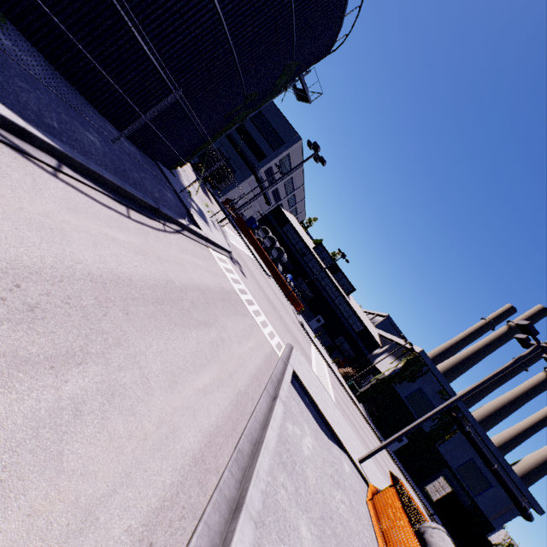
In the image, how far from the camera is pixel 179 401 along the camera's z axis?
4.55m

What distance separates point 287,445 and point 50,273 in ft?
24.0

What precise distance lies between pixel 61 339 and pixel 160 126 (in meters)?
12.6

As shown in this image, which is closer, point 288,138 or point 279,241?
point 288,138

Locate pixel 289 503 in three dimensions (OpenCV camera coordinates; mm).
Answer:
(348, 5063, 6012)

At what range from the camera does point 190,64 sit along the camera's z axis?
11.3 metres

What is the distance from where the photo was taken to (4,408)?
2.40 m

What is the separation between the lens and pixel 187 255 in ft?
32.7

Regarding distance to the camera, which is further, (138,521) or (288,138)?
(288,138)

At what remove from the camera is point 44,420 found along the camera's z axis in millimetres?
2611

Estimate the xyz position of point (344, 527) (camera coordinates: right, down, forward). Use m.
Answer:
(1.90, 6.75, 7.27)

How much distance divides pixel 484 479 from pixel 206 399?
45441mm

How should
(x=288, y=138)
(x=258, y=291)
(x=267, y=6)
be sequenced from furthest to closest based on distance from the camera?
(x=288, y=138)
(x=258, y=291)
(x=267, y=6)

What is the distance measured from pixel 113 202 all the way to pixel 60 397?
5592mm

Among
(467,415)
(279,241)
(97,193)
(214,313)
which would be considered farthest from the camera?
(279,241)

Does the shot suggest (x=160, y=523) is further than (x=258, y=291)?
No

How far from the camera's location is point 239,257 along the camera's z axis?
22.5m

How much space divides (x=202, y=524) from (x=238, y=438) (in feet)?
6.75

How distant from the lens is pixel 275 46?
12.8 meters

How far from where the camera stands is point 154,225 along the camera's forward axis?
348 inches

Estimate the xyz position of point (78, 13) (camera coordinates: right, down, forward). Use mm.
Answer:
(-6226, -8296, 8719)

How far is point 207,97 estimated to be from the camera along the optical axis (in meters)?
13.0

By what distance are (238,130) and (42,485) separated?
4583 centimetres
